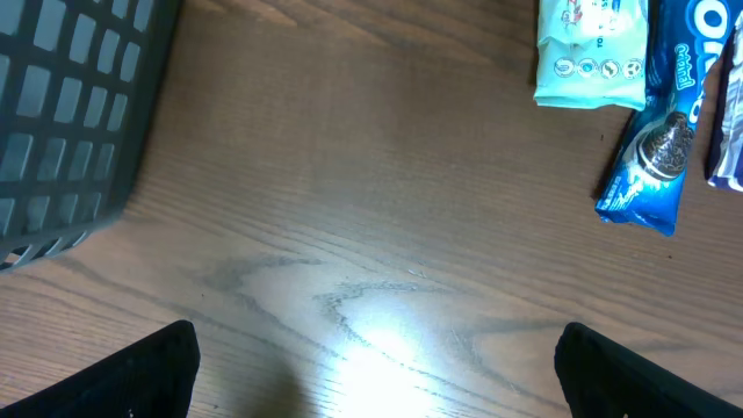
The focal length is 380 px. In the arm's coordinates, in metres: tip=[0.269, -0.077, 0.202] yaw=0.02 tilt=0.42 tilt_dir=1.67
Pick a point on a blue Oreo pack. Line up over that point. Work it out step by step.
Blue Oreo pack: at (694, 23)
Where the gripper would land: (382, 241)
Offset right in the image ~ 0.203 m
Offset up in the image ~ 0.150 m
Image right, in the arm's axes = (cos(yaw), sin(yaw)) = (cos(0.02), sin(0.02)) = (1.000, 0.020)
Image up, in the arm's axes = (-sin(yaw), cos(yaw)) = (-0.020, 1.000)
Move = offset right * image right + offset up * image up = 0.203 * (1.000, 0.020) + 0.150 * (-0.020, 1.000) = (0.200, 0.154) m
New position = tip + move = (0.269, -0.077) + (0.200, 0.154) = (0.469, 0.077) m
Length of the move = sqrt(0.200**2 + 0.154**2) = 0.252 m
Lined up before the move (within 0.02 m)? 0.252 >= 0.02, so no
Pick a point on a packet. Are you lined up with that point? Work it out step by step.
Packet: at (592, 44)
Where the gripper would land: (382, 241)
Offset right in the image ~ 0.145 m
Offset up in the image ~ 0.142 m
Image right, in the arm's axes = (cos(yaw), sin(yaw)) = (cos(0.02), sin(0.02)) = (1.000, 0.020)
Image up, in the arm's axes = (-sin(yaw), cos(yaw)) = (-0.020, 1.000)
Move = offset right * image right + offset up * image up = 0.145 * (1.000, 0.020) + 0.142 * (-0.020, 1.000) = (0.142, 0.145) m
New position = tip + move = (0.269, -0.077) + (0.142, 0.145) = (0.411, 0.068) m
Length of the move = sqrt(0.142**2 + 0.145**2) = 0.203 m
Lined up (within 0.02 m)? 0.203 >= 0.02, so no
